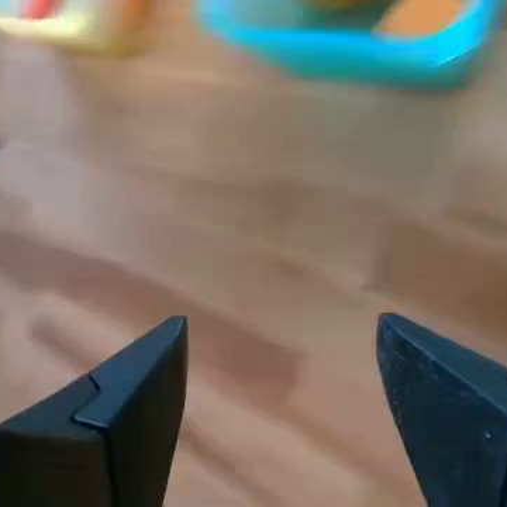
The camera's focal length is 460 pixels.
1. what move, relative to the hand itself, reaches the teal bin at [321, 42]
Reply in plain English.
My fingers reach the teal bin once I move 2.0 cm to the right, 7.2 cm up and 10.8 cm forward.
